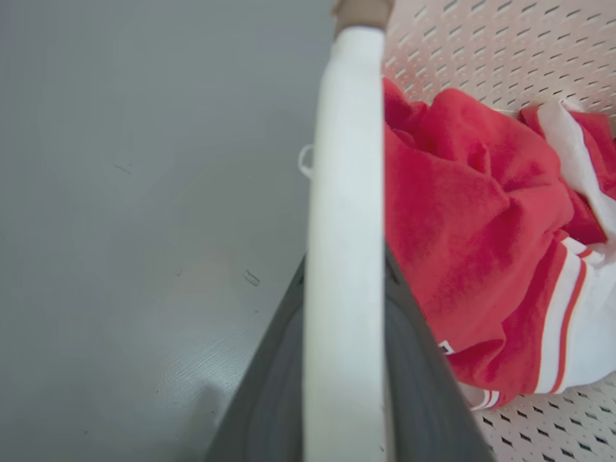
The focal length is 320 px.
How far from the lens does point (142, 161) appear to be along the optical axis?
6.84 inches

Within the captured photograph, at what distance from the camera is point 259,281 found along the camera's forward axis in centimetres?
18.9

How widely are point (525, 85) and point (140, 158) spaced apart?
0.207 metres

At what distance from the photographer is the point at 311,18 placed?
187 millimetres

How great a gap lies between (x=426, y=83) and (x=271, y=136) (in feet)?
0.298

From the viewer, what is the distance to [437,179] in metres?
0.092

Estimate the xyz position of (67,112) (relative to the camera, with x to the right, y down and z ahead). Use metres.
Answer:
(-0.123, -0.061, 0.165)

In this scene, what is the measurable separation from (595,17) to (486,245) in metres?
0.107

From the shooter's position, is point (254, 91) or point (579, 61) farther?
point (254, 91)

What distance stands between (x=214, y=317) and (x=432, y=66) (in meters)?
0.170

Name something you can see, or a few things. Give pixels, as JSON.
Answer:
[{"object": "white loop handle", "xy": [301, 161]}]

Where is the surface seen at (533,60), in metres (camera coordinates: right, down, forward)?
(0.104, -0.079, 0.131)

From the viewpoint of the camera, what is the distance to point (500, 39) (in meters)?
0.117

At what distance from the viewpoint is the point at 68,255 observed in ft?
0.555

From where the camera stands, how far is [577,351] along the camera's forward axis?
0.489 feet

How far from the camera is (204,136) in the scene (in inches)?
7.04

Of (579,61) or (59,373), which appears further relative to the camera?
(59,373)
